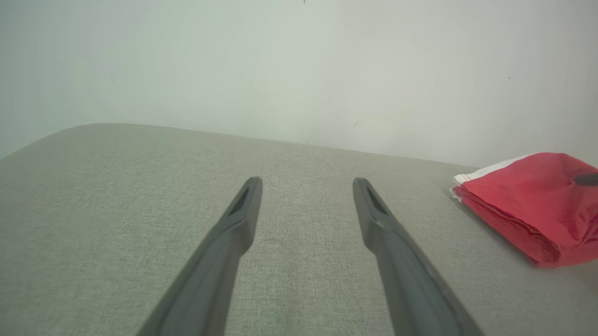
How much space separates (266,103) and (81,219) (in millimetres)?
444

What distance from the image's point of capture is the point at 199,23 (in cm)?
46.6

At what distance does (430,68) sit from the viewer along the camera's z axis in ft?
1.83

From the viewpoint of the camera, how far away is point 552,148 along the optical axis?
28.43 inches

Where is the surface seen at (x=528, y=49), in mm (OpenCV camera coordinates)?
(592, -334, 550)

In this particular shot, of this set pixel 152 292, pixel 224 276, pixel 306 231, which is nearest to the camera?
pixel 224 276

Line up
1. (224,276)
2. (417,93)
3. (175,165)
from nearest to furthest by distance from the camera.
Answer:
(224,276) → (175,165) → (417,93)

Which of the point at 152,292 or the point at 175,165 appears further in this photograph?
the point at 175,165

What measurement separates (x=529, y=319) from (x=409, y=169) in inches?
10.22

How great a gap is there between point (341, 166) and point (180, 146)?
251mm

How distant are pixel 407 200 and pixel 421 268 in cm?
27.1

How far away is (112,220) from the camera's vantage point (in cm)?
20.8

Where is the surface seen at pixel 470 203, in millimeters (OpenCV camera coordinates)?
(248, 37, 325)

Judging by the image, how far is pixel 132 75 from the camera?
503 millimetres

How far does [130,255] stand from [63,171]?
17.5 centimetres

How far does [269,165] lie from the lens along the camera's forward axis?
33.1 centimetres

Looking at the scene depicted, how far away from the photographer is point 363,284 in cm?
19.6

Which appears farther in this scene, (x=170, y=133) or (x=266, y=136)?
(x=266, y=136)

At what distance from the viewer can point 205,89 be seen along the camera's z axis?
1.758ft

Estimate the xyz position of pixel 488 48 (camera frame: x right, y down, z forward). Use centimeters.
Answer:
(47.1, -32.5, 54.1)

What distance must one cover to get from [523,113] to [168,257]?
935mm

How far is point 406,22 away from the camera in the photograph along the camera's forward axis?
1.634 feet

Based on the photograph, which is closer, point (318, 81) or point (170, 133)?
point (170, 133)
